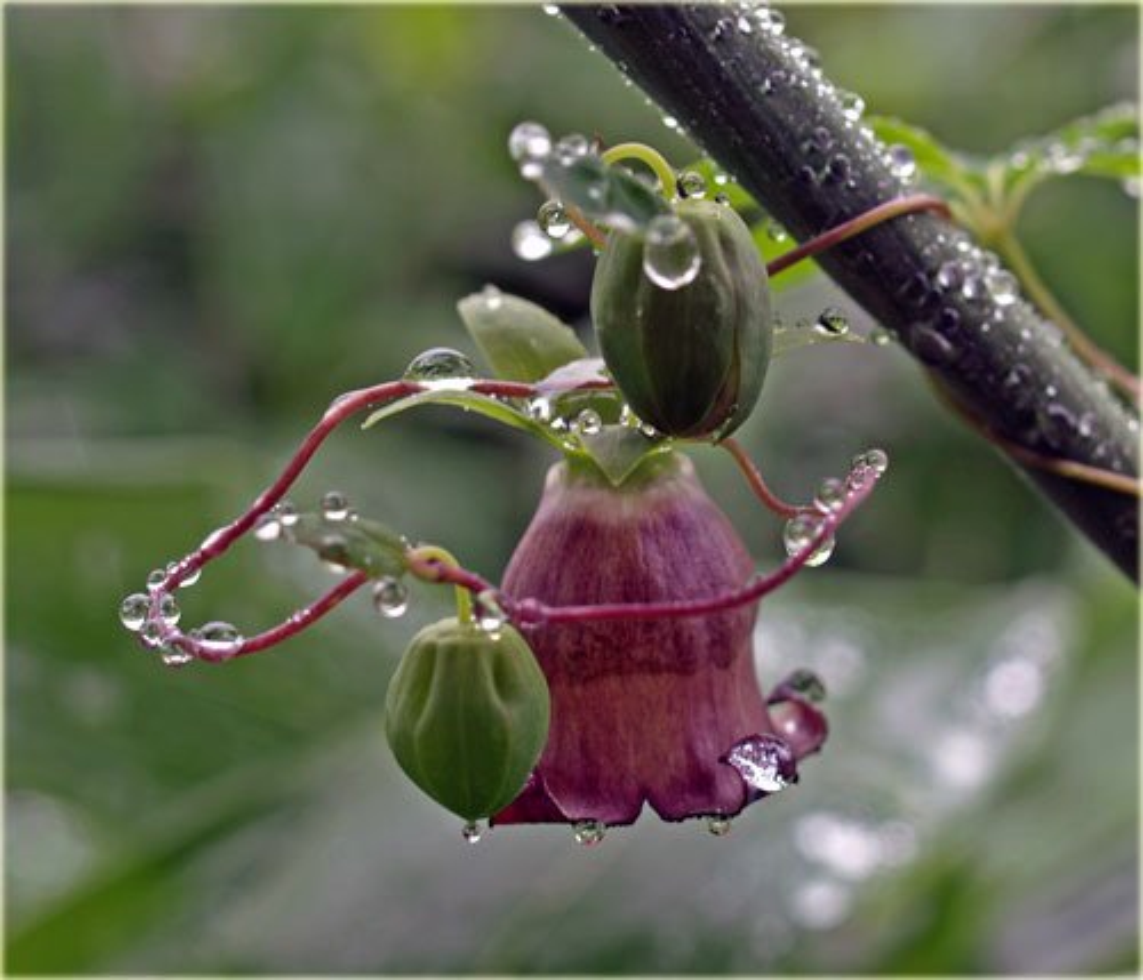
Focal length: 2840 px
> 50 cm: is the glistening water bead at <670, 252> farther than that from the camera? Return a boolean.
False
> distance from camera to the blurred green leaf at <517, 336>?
23.9 cm.
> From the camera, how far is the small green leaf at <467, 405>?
22.6 cm.
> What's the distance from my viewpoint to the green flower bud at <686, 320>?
21.5 cm.
